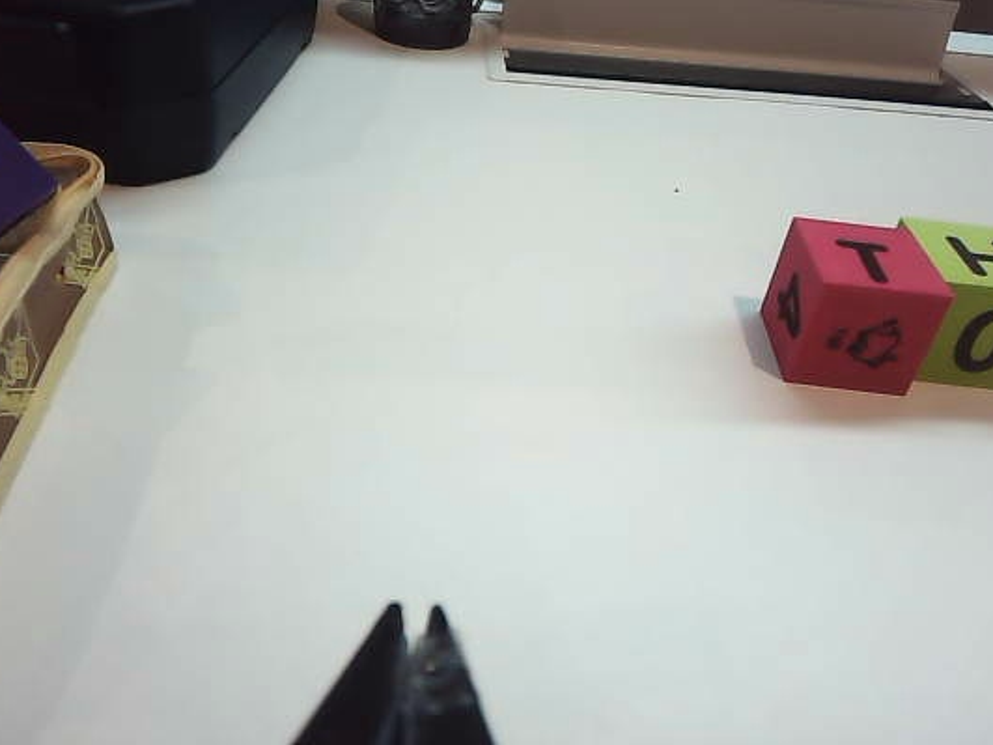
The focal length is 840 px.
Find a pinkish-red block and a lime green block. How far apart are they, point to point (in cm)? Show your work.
Pinkish-red block: at (855, 305), depth ~ 32.4 cm
Lime green block: at (992, 333), depth ~ 34.1 cm
Gap across the image ~ 6.3 cm
Depth gap = 34.1 - 32.4 = 1.7 cm
Straight-line distance = sqrt(gap across the image**2 + depth gap**2) = sqrt(6.3**2 + 1.7**2) = 6.5 cm
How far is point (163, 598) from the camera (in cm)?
23.8
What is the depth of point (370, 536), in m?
0.263
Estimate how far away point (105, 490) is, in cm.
26.7
